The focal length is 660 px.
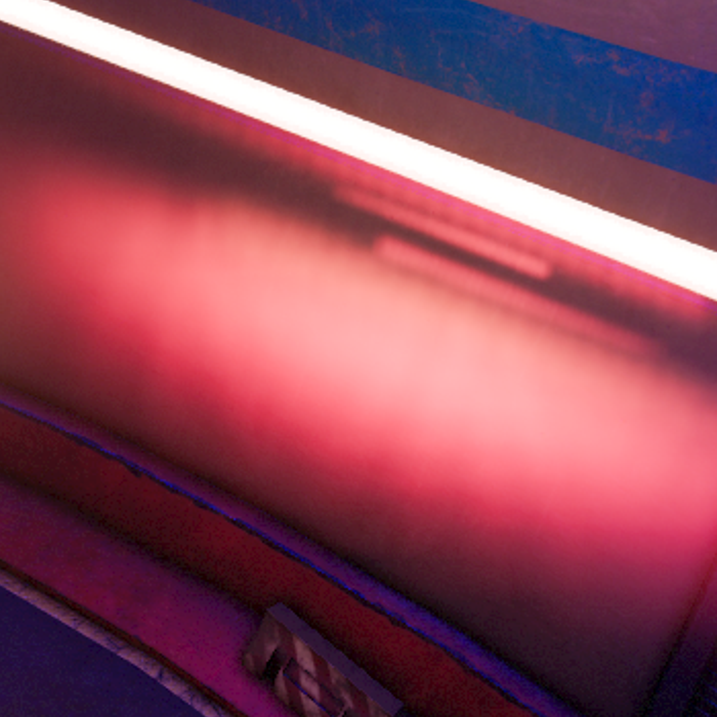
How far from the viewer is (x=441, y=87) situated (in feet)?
30.4

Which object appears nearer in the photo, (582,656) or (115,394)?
(582,656)

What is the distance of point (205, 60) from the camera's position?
1118 centimetres

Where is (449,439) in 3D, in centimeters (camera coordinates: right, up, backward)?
(154, -126, -1083)

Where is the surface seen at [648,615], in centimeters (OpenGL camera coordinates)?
(422, -367, -951)

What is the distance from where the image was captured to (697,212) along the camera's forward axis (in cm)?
797

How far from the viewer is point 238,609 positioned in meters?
12.3

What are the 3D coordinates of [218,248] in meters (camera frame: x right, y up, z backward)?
(-2.40, 2.02, -12.10)

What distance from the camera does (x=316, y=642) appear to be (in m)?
10.8

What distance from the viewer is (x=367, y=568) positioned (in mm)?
11892

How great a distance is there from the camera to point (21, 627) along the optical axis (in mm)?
11101

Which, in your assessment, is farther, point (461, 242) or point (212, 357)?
point (212, 357)

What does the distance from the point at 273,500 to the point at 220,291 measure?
383cm

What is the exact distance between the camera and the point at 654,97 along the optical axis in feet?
24.5

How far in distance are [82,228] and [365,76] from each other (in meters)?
6.23

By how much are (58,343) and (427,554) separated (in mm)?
7927

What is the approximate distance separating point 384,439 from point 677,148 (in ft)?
21.5

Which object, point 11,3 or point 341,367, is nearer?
point 341,367

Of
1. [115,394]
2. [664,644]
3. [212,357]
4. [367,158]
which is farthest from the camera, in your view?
[115,394]

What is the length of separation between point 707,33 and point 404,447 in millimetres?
7646

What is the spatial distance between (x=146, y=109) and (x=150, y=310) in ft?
11.9

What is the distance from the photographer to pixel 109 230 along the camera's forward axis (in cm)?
1279

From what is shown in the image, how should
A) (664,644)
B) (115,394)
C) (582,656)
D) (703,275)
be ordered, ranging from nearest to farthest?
1. (703,275)
2. (664,644)
3. (582,656)
4. (115,394)
